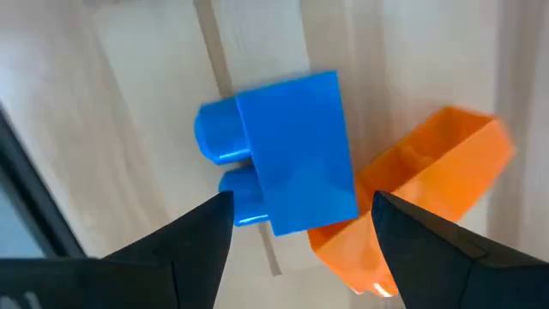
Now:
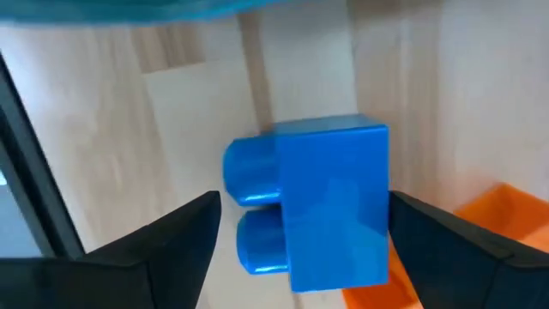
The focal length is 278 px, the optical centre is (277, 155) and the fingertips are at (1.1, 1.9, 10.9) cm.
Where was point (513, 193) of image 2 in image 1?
[458, 112]
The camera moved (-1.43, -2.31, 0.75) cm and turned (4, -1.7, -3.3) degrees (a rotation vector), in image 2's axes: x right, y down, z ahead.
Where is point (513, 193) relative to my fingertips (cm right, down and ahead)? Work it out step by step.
In image 1: (458, 112)
Lens distortion: small
Corrected for the turn = (458, 112) rotated by (-4, 1.7, 3.3) degrees = (470, 142)
Shift in y = 142 - 193 = -51 px
Pixels from centre = 142 - 155 = -13 px
Depth = (focal length × move down - pixels from centre × move ahead) / shift = (278 × (-2.31) - (-13) × 0.75) / (-51) = (-642.18 - (-9.75)) / (-51) = -632.43 / (-51) = 12.4 cm
Right of the camera ≈ 10.7 cm
Down from the camera ≈ 1.7 cm
Offset = (right, down, depth) - fingertips = (10.7, 1.7, 12.4) - (1.1, 1.9, 10.9) = (9.6, -0.2, 1.5) cm
Between the fingers? no
